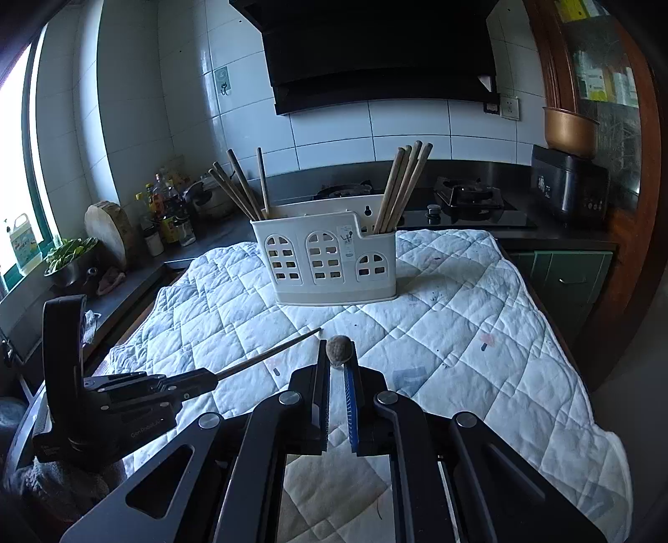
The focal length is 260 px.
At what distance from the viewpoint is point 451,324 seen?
0.313 meters

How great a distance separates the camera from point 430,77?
0.679 m

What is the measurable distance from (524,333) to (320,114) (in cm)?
102.9

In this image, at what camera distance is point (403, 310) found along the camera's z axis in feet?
1.156

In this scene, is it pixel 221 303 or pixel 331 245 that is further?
pixel 221 303

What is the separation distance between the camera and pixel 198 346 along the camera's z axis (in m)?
0.346

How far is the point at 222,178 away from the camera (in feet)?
0.942

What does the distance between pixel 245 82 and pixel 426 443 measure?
1.265 m

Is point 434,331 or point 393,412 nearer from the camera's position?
point 393,412

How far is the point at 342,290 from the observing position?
0.375 metres

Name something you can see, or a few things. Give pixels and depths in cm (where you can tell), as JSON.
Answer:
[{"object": "light chopstick", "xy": [339, 351], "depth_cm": 11.3}, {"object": "black cooker", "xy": [572, 188]}, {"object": "gas stove", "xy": [468, 201], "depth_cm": 71.7}]

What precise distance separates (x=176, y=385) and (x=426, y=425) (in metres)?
0.196

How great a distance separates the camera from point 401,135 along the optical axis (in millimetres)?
896

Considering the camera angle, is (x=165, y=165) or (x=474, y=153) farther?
(x=165, y=165)

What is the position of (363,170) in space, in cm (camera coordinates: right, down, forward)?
(12.8, -47.0, 98.3)

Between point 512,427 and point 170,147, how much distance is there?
1.549 meters

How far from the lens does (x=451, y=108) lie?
78.2 centimetres

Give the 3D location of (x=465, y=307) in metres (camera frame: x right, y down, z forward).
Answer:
(0.190, 0.033, 0.332)
